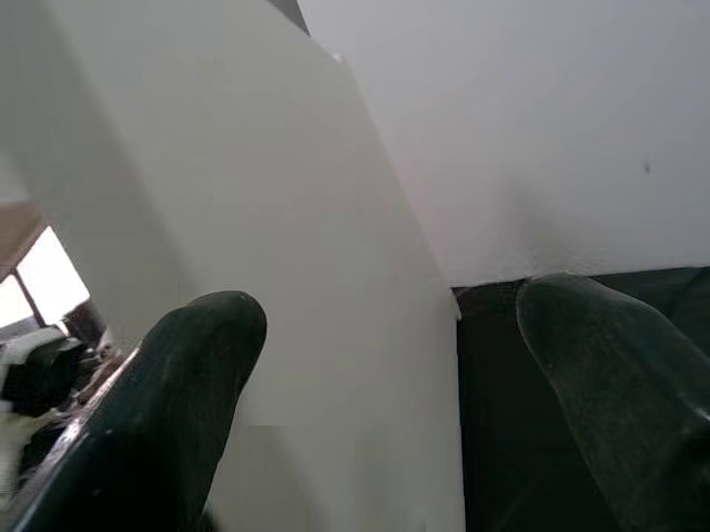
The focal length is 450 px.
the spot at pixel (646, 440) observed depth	63 millimetres
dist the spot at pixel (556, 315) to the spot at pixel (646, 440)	29 millimetres
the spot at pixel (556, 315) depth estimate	88 millimetres
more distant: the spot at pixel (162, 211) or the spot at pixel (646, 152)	the spot at pixel (646, 152)
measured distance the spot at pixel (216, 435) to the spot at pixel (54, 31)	140 millimetres
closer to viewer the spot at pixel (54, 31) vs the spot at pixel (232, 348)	the spot at pixel (232, 348)
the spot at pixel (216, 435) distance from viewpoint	77 millimetres
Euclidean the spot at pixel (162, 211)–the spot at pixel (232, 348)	82 millimetres
